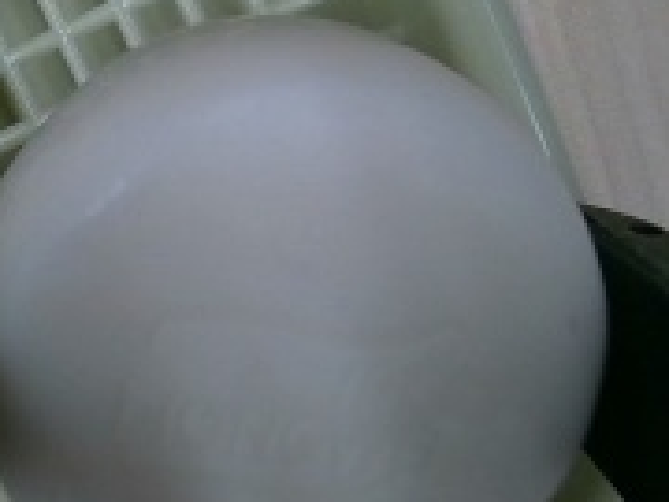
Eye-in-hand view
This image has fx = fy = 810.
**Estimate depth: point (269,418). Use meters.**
0.071 metres

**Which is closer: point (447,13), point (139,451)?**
Point (139,451)

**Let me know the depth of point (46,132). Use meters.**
0.071 metres

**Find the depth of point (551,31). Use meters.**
0.136 metres

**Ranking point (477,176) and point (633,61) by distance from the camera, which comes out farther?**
Point (633,61)

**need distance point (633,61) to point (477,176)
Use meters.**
0.080 metres

